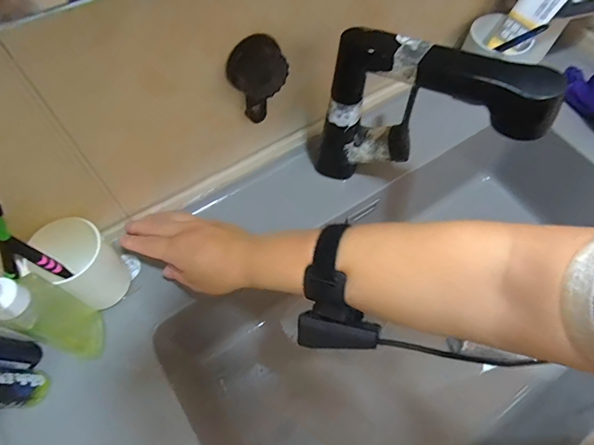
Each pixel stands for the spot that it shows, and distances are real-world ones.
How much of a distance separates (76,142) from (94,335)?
0.634 ft

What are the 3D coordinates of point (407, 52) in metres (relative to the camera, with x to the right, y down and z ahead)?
(0.094, -0.144, 0.336)

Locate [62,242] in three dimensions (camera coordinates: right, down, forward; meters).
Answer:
(-0.223, 0.019, 0.377)

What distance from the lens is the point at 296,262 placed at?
0.327 meters

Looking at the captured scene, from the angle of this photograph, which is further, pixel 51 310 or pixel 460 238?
pixel 51 310

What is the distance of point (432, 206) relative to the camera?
0.716m

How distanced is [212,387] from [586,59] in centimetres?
75.2

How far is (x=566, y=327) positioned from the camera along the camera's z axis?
0.694 feet

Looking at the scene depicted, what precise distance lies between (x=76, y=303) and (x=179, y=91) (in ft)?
0.707

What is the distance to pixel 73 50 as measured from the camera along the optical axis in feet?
0.896

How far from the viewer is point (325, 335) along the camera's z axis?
34.4cm

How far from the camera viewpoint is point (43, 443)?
369mm

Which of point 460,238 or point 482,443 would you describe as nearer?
point 460,238

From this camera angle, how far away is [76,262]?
15.33 inches

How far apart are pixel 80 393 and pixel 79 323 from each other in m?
0.083

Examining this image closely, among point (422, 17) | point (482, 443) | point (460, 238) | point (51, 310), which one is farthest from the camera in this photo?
point (422, 17)

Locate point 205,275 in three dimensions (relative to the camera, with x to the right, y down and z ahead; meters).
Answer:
(-0.084, 0.049, 0.366)

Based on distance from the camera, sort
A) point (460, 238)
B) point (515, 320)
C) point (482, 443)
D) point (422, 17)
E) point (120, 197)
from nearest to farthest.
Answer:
point (515, 320) < point (460, 238) < point (120, 197) < point (482, 443) < point (422, 17)

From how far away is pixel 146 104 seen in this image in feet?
1.119

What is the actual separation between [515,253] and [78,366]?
1.352 ft

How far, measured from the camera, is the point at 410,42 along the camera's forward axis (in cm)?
34.1

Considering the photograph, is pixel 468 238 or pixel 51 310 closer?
pixel 468 238

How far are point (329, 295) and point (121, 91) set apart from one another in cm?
23.2
